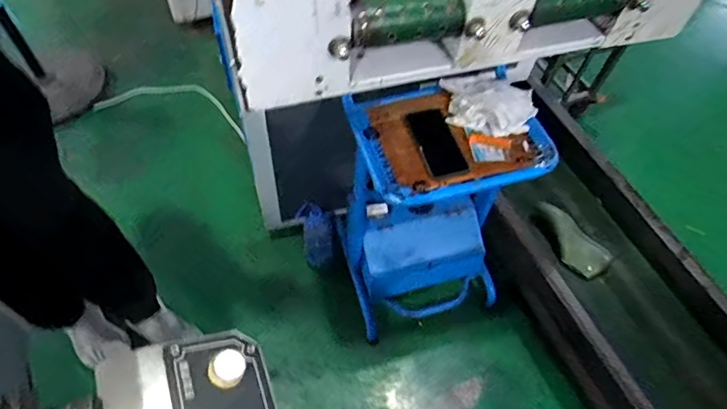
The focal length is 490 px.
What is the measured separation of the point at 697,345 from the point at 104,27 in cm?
241.8

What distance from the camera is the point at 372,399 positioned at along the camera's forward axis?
1.25 meters

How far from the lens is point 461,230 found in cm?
133.4

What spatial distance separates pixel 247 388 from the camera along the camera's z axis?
0.49 meters

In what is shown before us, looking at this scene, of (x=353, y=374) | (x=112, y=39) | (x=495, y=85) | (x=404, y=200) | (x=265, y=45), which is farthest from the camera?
(x=112, y=39)

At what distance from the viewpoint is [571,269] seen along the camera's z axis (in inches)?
51.62

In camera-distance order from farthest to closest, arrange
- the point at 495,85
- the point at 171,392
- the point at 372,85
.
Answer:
1. the point at 495,85
2. the point at 372,85
3. the point at 171,392

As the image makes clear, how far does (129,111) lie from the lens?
5.998 feet

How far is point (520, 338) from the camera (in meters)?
1.36

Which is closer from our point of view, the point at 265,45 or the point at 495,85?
the point at 265,45

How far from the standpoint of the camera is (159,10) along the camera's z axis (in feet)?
7.08

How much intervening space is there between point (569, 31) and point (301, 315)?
0.93 m

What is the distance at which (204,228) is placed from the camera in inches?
53.90

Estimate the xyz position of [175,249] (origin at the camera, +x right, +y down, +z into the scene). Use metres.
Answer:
(-0.500, 0.119, 1.289)

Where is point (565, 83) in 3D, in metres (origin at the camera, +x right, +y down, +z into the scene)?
(0.781, -0.473, 1.919)

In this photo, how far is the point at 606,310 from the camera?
1245 mm

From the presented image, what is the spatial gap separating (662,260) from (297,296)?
0.98m

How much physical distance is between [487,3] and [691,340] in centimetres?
105.9

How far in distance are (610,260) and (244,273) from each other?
0.98m

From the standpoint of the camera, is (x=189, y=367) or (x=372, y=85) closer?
(x=189, y=367)

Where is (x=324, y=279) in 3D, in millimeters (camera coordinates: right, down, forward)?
(-111, 213, 1388)

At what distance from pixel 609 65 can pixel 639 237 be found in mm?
814
